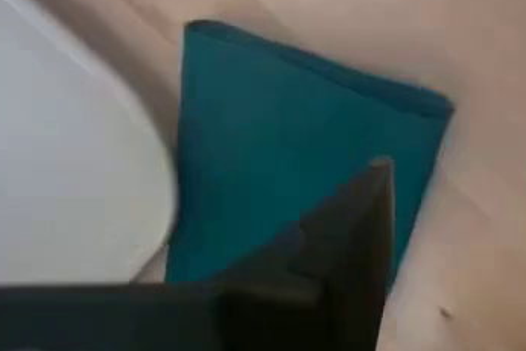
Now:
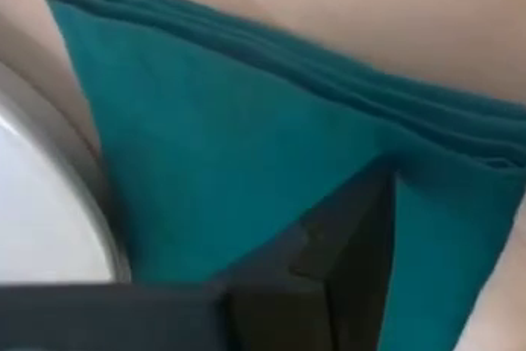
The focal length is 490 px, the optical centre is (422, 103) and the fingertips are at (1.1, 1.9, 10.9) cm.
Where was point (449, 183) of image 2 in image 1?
[402, 136]
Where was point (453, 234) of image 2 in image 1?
[403, 170]
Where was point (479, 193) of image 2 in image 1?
[415, 136]
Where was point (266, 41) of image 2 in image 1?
[301, 56]
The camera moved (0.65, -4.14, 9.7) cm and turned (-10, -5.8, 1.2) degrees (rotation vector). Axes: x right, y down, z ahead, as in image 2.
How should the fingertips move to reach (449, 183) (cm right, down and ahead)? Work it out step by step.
Same point in image 1: (402, 136)
Lens distortion: small
Corrected for the turn = (402, 136) rotated by (10, 5.8, -1.2) degrees = (452, 50)
Shift in y = 50 - 183 = -133 px
Pixels from centre = 50 - 103 = -53 px
Depth = (focal length * move down - pixels from centre * move ahead) / shift = (490 * (-4.14) - (-53) * 9.7) / (-133) = (-2028.6 - (-514.1)) / (-133) = -1514.5 / (-133) = 11.4 cm
Right of the camera = (x - centre x) * depth / focal length = (449 - 422) * 11.4 / 490 = 0.6 cm
Down from the camera = (y - centre y) * depth / focal length = (183 - 103) * 11.4 / 490 = 1.9 cm
From the fingertips = (right, down, depth) - fingertips = (0.6, 1.9, 11.4) - (1.1, 1.9, 10.9) = (-0.5, 0.0, 0.5) cm
Is that point where the fingertips would close? yes
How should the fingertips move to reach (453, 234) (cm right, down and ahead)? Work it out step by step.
Same point in image 1: (403, 170)
Lens distortion: small
Corrected for the turn = (403, 170) rotated by (10, 5.8, -1.2) degrees = (453, 84)
Shift in y = 84 - 234 = -150 px
Pixels from centre = 84 - 103 = -19 px
Depth = (focal length * move down - pixels from centre * move ahead) / shift = (490 * (-4.14) - (-19) * 9.7) / (-150) = (-2028.6 - (-184.3)) / (-150) = -1844.3 / (-150) = 12.3 cm
Right of the camera = (x - centre x) * depth / focal length = (453 - 422) * 12.3 / 490 = 0.8 cm
Down from the camera = (y - centre y) * depth / focal length = (234 - 103) * 12.3 / 490 = 3.3 cm
From the fingertips = (right, down, depth) - fingertips = (0.8, 3.3, 12.3) - (1.1, 1.9, 10.9) = (-0.3, 1.4, 1.4) cm
Is that point where the fingertips would close? no
